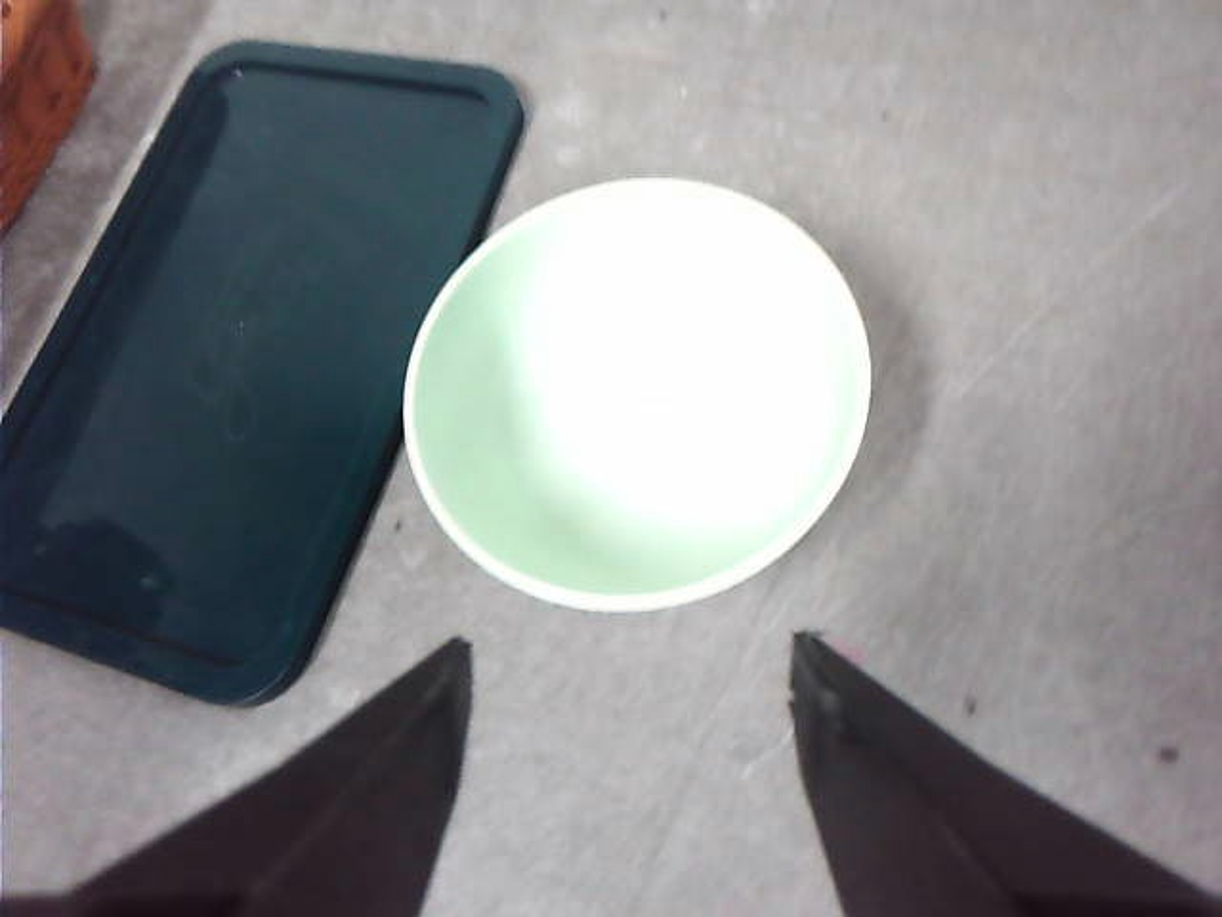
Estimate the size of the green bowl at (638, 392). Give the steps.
True size ≈ 13.6 cm
Edges: (405, 394), (867, 394)
Size in pixels = 867 - 405 = 462 px
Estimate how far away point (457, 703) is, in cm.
11.2
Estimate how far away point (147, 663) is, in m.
0.30
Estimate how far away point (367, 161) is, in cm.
36.0
